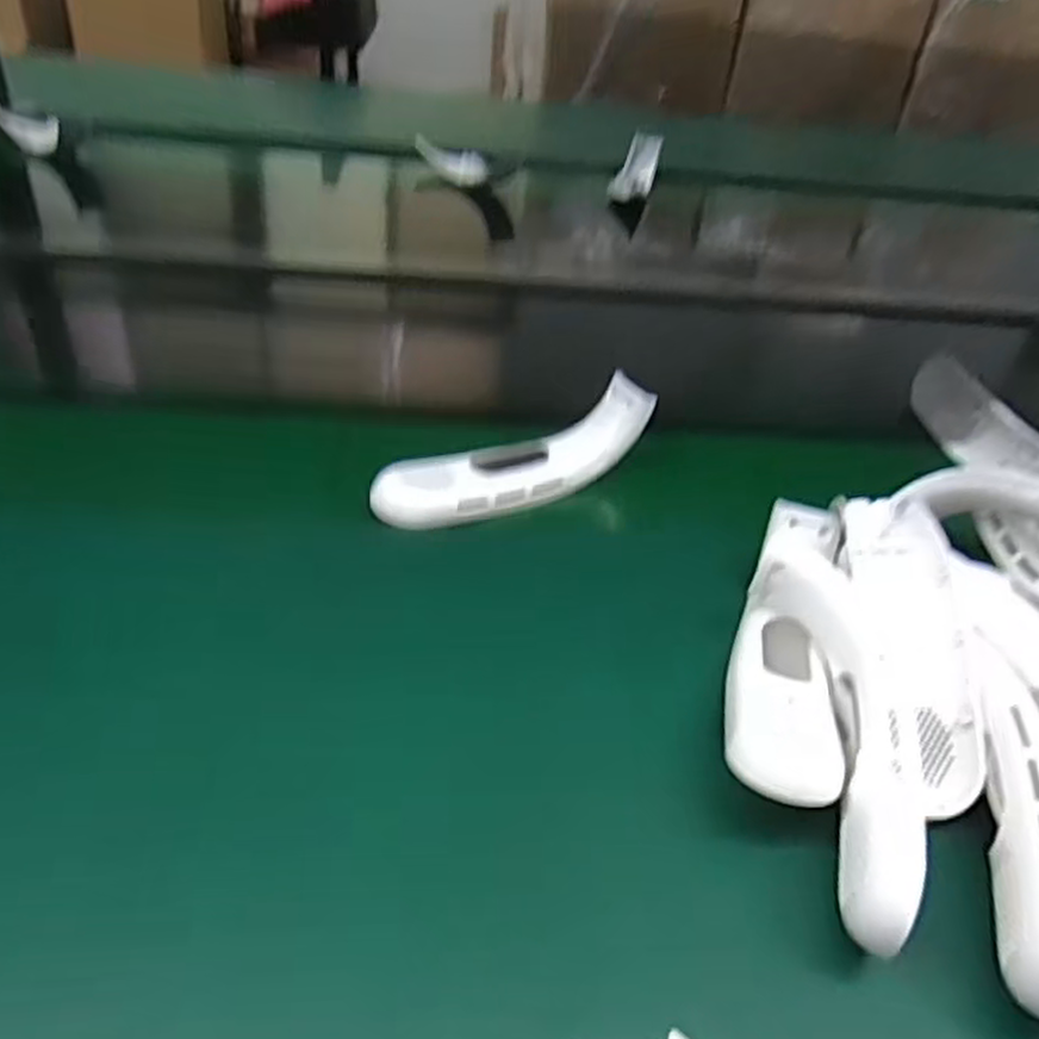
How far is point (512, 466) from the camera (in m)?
0.55
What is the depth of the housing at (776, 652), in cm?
44.7
